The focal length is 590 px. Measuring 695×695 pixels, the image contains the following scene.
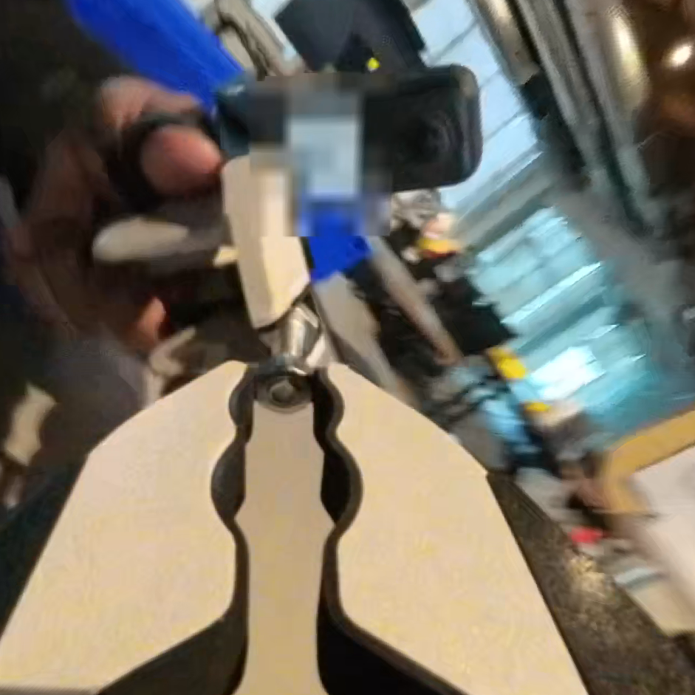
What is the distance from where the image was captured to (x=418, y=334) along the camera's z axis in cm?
312.4

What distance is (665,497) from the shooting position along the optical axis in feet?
1.635

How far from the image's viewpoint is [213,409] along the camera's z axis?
0.337 feet

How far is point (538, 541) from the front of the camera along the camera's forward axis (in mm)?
81

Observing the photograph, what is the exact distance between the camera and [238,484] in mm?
103

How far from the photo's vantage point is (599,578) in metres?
0.076

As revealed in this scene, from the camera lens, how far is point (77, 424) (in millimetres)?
230

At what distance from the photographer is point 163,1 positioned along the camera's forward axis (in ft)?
1.752

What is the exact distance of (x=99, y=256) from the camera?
0.557ft
